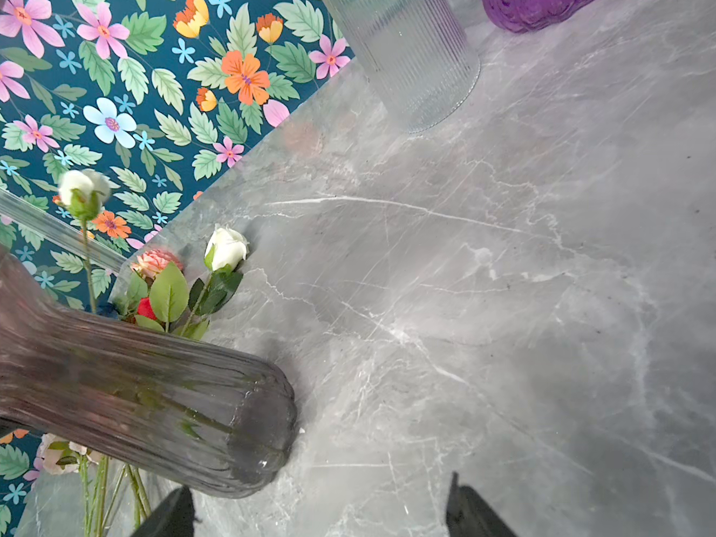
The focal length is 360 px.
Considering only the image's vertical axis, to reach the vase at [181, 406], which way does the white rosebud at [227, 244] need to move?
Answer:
down
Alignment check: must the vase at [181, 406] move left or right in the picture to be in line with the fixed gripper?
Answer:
right
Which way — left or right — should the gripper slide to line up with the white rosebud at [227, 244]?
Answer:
left
